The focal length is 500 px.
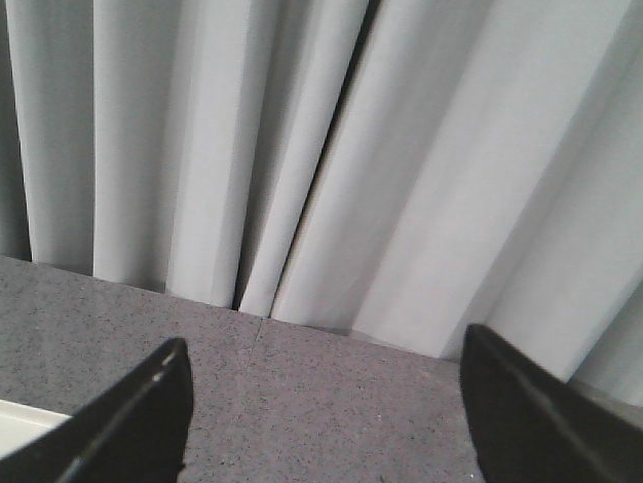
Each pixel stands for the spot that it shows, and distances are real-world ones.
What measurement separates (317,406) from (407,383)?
0.13 meters

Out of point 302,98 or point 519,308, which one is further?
point 519,308

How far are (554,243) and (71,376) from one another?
1.904ft

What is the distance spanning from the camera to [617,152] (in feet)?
1.84

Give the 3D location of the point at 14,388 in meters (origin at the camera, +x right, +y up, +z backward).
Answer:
(-0.311, -0.149, -0.520)

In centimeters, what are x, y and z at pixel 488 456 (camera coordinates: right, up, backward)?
(3.2, -4.2, -10.0)

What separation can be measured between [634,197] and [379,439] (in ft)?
1.28

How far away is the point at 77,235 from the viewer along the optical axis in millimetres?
700

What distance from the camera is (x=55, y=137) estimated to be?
59.8 centimetres

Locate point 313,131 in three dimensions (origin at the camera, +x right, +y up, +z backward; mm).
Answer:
(-8, 117, -533)

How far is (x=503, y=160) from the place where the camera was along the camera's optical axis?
0.55 metres

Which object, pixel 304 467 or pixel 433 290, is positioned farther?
pixel 433 290

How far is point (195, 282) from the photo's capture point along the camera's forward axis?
668mm

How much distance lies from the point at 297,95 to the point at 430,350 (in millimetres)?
390

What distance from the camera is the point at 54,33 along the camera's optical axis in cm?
53.2

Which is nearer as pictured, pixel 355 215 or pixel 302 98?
pixel 302 98

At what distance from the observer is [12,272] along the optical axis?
64.8 centimetres

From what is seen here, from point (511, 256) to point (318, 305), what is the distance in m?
0.25

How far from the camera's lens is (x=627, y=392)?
71.2cm

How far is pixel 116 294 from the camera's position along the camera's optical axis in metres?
0.66

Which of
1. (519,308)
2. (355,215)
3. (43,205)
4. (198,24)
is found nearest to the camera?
(198,24)

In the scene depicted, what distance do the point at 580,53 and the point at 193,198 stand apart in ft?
1.42

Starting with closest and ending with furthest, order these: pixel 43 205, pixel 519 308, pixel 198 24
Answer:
pixel 198 24 < pixel 43 205 < pixel 519 308
